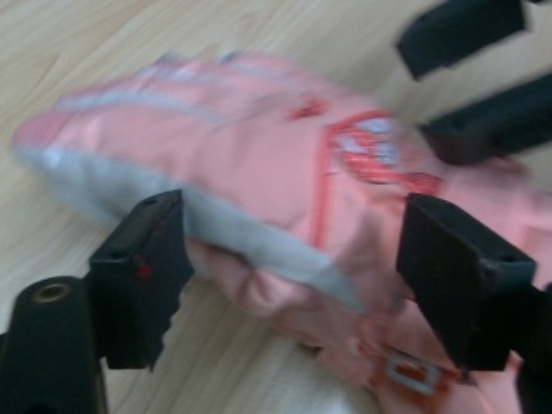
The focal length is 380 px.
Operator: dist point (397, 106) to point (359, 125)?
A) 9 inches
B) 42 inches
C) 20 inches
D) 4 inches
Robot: D) 4 inches
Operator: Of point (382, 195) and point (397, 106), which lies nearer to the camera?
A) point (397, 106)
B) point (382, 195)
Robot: B) point (382, 195)
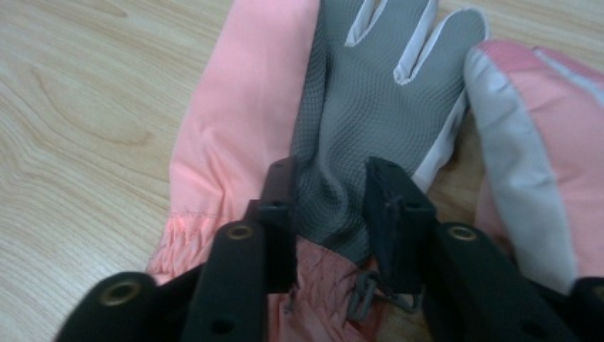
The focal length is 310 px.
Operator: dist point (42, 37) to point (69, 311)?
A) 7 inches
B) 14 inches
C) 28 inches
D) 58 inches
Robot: A) 7 inches
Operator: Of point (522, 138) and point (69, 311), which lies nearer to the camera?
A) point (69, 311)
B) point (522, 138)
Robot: B) point (522, 138)
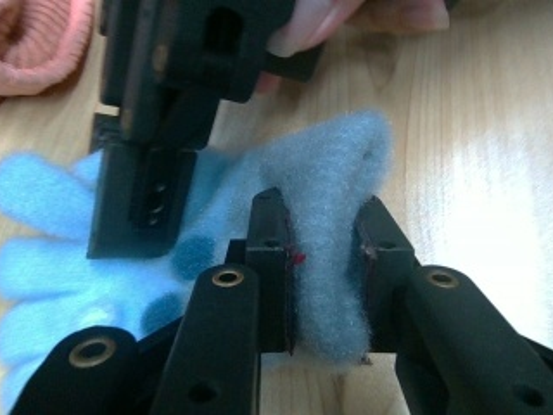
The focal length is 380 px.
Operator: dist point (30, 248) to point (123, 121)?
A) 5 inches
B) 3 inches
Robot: B) 3 inches
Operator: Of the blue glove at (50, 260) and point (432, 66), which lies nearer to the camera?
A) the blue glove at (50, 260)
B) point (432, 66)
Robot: A) the blue glove at (50, 260)
